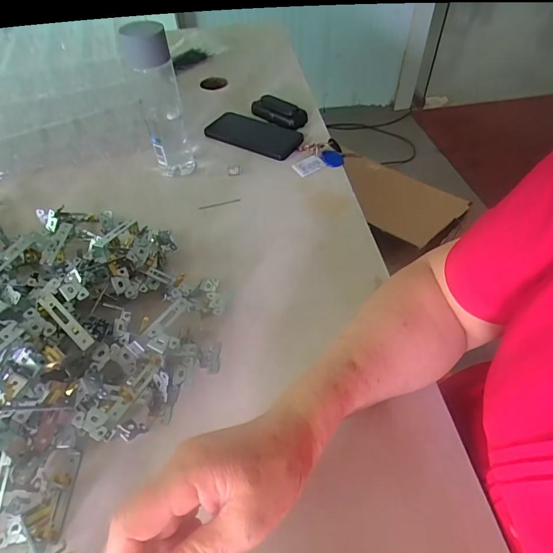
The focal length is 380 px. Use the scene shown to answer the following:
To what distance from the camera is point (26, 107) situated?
566 millimetres

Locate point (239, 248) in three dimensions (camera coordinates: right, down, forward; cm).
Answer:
(-4.9, -3.7, 50.6)

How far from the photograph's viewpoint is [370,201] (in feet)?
4.778

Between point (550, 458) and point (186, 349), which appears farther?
point (186, 349)

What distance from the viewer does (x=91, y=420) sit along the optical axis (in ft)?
1.050

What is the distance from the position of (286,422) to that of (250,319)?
7.40 inches

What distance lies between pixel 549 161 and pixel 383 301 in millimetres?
164

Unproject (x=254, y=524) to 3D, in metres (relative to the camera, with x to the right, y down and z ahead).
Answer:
(-0.012, 0.143, 0.222)

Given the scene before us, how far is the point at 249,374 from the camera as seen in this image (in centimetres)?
40.2

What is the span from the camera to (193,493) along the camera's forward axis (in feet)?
0.732

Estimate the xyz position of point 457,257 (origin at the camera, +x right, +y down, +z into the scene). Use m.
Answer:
(0.164, -0.017, 0.347)

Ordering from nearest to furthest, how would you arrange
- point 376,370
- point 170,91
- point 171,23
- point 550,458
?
1. point 550,458
2. point 376,370
3. point 170,91
4. point 171,23

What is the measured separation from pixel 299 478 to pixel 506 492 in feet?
0.410

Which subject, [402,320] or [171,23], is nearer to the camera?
[402,320]

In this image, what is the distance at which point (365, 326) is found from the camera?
33.7 cm

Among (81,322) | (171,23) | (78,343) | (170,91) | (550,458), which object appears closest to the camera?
(550,458)

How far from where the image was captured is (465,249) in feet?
1.112

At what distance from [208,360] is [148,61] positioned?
40.2 centimetres

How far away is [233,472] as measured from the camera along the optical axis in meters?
0.230

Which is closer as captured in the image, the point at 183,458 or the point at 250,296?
the point at 183,458

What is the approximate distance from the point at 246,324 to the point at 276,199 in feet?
0.691

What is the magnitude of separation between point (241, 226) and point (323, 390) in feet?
0.965

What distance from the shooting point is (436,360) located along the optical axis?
35.0 cm
